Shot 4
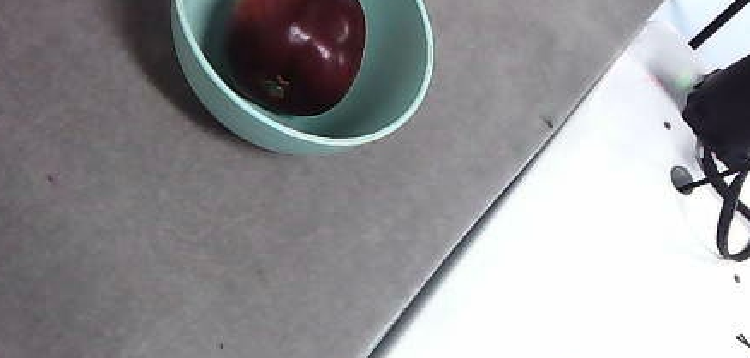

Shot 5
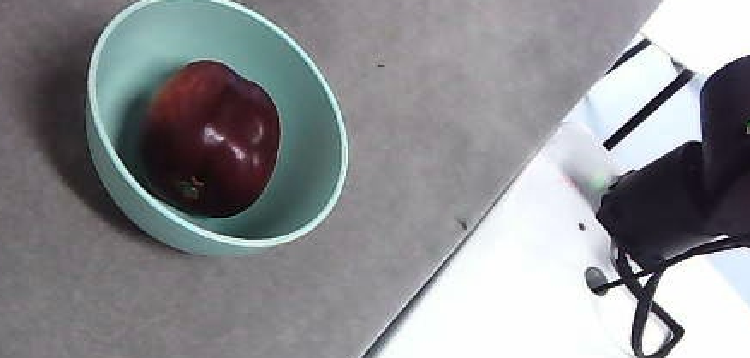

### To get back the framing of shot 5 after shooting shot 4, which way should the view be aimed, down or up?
up

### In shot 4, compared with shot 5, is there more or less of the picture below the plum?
more

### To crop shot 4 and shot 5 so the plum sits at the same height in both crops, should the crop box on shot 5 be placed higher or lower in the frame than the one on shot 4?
lower

